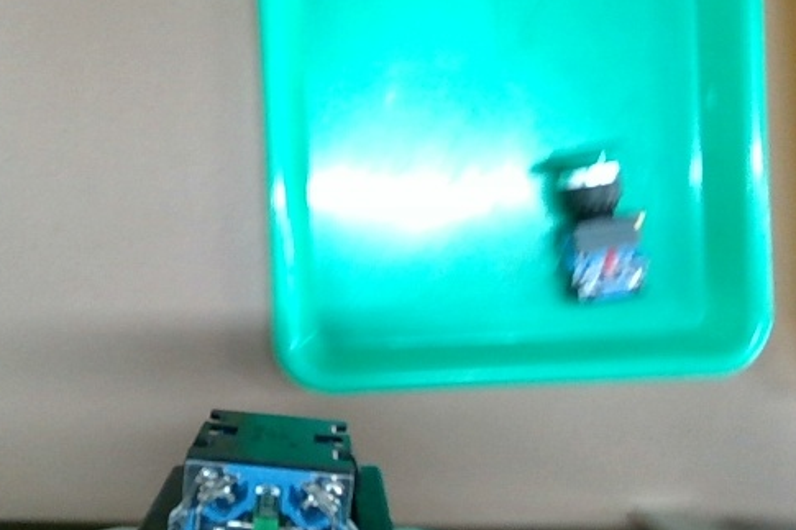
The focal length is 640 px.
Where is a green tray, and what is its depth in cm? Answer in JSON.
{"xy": [468, 31], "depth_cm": 34.5}
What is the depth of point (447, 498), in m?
0.35
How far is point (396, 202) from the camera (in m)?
0.35
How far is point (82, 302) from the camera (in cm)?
35.6
